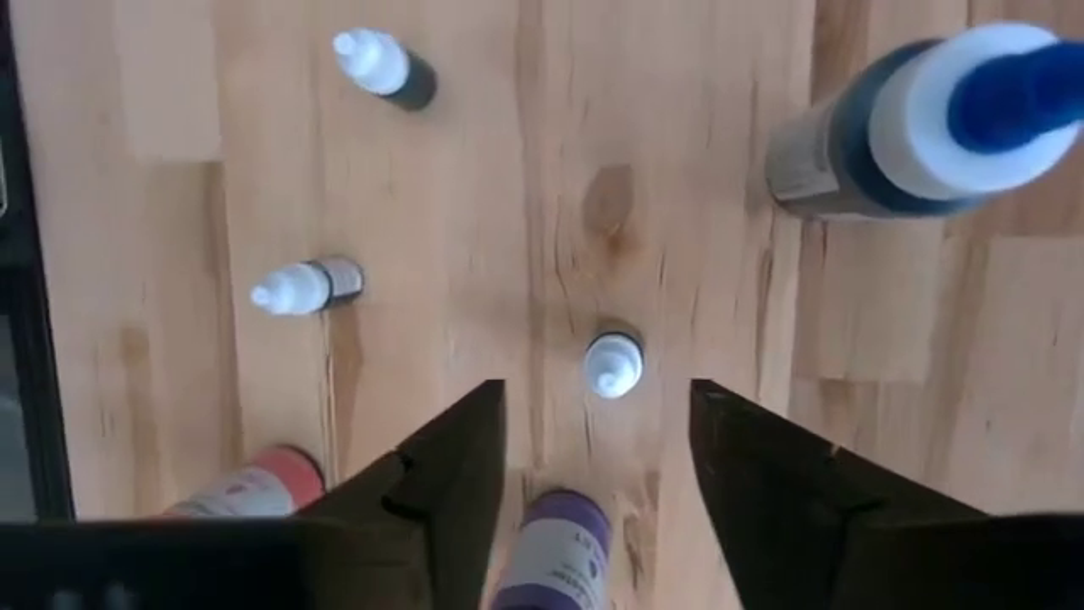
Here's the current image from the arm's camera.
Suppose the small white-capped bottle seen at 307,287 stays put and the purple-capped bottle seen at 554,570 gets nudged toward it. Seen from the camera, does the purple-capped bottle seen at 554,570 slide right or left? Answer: left
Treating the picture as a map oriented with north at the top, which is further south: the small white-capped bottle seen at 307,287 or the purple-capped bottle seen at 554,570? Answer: the purple-capped bottle
